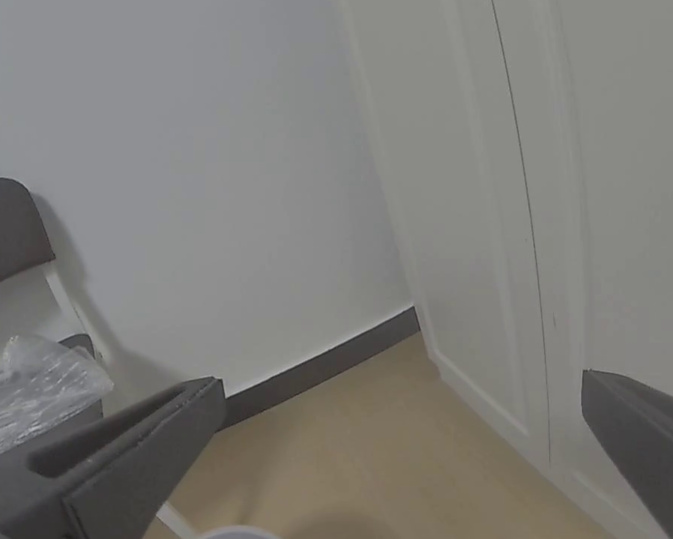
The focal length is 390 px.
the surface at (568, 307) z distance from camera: 37 centimetres
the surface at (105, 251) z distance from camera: 81 centimetres
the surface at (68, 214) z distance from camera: 75 centimetres
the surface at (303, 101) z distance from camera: 82 centimetres
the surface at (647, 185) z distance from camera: 22 centimetres
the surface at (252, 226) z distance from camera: 89 centimetres
